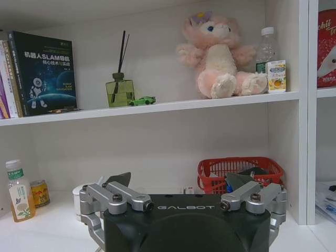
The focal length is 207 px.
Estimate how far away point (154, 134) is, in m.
0.315
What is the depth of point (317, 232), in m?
0.198
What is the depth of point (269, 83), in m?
0.207
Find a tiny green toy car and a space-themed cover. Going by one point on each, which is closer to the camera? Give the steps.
Tiny green toy car: pixel (142, 100), depth ≈ 24.2 cm
Space-themed cover: pixel (45, 70), depth ≈ 27.3 cm
Compare the depths: 24.2 < 27.3
Closer: tiny green toy car
